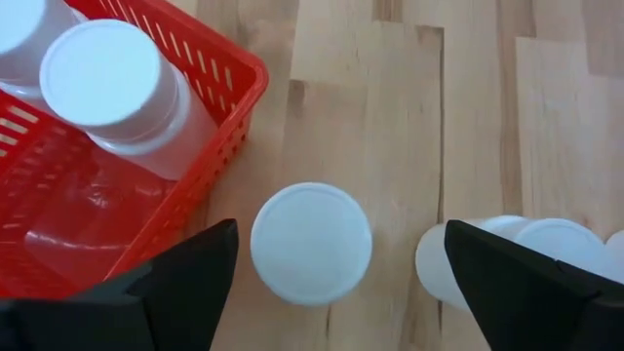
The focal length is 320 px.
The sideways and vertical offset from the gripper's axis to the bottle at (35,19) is 9.6 centimetres to the left and 6.8 centimetres up.
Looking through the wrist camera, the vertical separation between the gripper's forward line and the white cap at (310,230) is 1.0 centimetres up.
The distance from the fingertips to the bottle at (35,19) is 11.9 centimetres.
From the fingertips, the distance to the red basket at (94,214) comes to 13.0 centimetres.
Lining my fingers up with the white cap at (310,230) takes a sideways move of 1.1 centimetres to the left.
